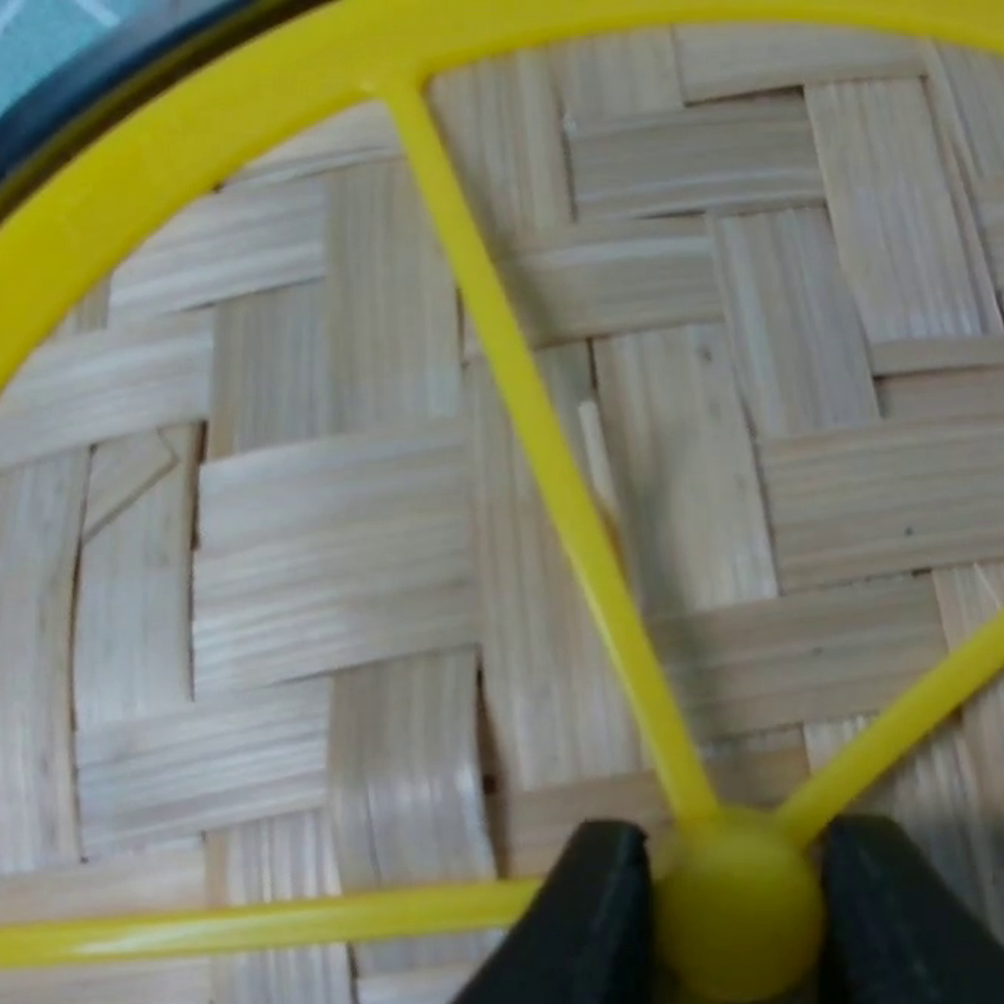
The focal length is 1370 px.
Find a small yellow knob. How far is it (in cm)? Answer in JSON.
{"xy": [743, 912], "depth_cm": 10.6}
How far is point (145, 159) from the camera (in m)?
0.161
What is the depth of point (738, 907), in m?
0.107
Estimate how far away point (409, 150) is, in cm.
15.5
